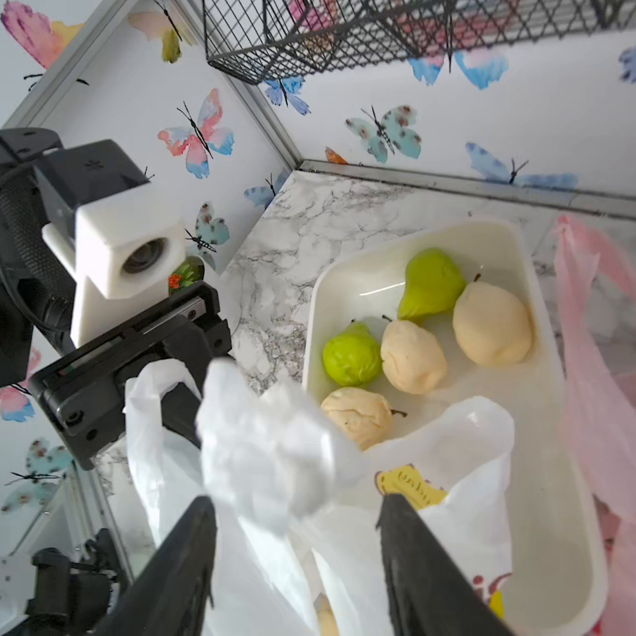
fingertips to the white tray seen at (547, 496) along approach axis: 15.3 cm
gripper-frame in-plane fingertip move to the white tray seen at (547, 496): 22.6 cm right and 18.5 cm down
